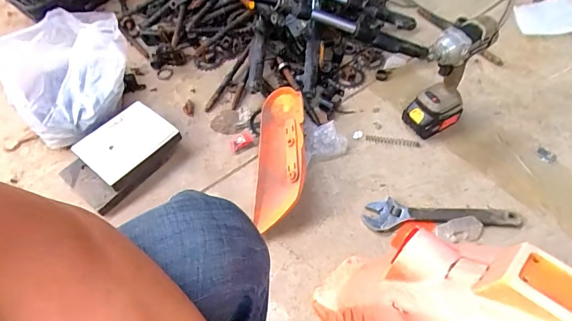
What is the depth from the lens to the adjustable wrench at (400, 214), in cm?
75.6
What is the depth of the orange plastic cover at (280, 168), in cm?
84.3
